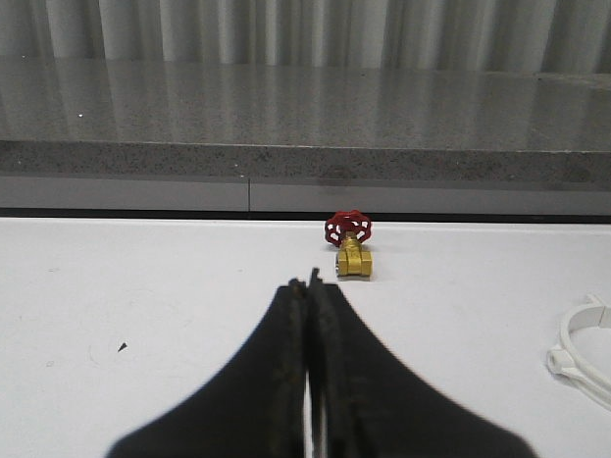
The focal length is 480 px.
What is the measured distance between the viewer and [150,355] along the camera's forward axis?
0.38m

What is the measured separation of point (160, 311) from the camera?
1.411ft

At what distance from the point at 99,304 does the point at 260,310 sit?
143mm

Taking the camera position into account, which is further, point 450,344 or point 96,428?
point 450,344

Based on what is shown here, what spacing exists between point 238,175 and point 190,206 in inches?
3.00

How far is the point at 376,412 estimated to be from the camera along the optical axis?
0.219 feet

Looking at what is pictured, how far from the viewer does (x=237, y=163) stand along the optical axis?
0.56m

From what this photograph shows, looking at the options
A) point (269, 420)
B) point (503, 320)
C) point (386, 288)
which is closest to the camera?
point (269, 420)

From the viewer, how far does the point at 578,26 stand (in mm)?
1088

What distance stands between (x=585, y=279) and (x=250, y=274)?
341 millimetres

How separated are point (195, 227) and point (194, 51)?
2.204 feet

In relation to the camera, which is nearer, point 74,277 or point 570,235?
point 74,277

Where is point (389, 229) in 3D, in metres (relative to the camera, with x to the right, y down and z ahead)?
(0.103, 0.000, 0.585)

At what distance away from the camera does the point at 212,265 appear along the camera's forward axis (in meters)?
0.50

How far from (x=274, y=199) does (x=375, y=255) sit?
0.14 m

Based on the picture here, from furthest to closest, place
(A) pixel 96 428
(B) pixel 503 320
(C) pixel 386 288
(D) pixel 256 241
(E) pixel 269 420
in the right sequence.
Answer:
(D) pixel 256 241, (C) pixel 386 288, (B) pixel 503 320, (A) pixel 96 428, (E) pixel 269 420

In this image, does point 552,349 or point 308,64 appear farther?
point 308,64

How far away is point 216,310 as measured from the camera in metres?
0.43

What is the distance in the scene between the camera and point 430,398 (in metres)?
0.07

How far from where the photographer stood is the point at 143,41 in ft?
3.61

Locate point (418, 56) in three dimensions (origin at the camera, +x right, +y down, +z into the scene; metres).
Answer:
(0.262, -0.401, 1.104)

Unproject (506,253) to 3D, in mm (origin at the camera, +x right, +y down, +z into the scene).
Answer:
(223, 27, 539)

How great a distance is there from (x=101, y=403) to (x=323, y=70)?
876 mm
